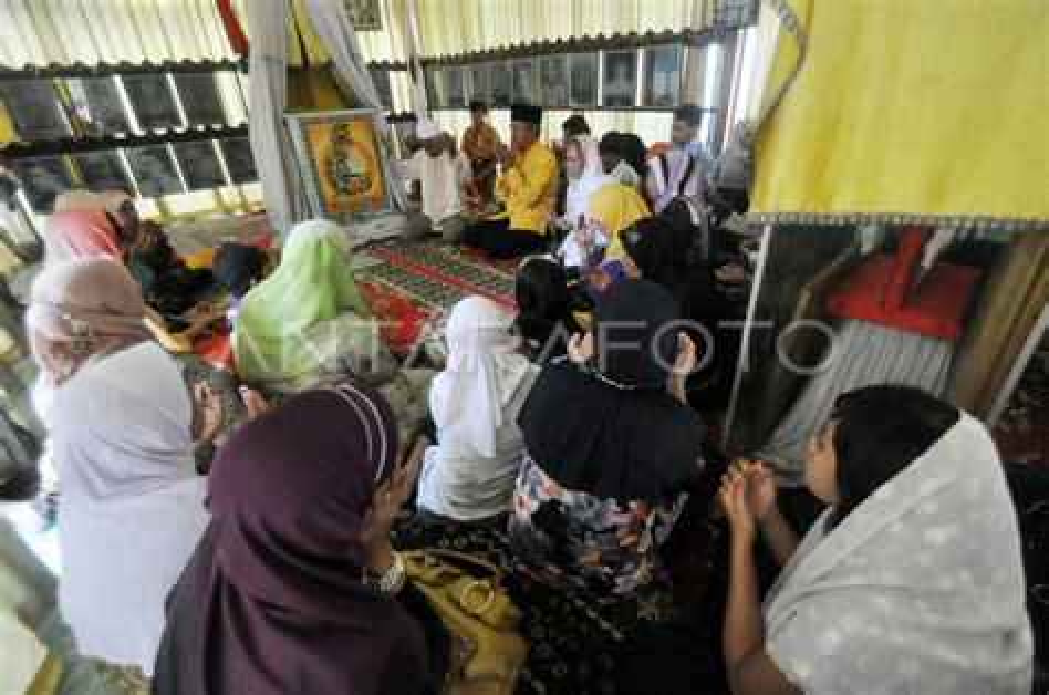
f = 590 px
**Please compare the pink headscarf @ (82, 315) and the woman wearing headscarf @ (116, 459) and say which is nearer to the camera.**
woman wearing headscarf

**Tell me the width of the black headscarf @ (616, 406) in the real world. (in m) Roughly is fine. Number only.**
0.5

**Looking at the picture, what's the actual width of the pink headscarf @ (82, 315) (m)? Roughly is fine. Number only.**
0.3

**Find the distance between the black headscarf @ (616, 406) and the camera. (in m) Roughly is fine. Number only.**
1.2

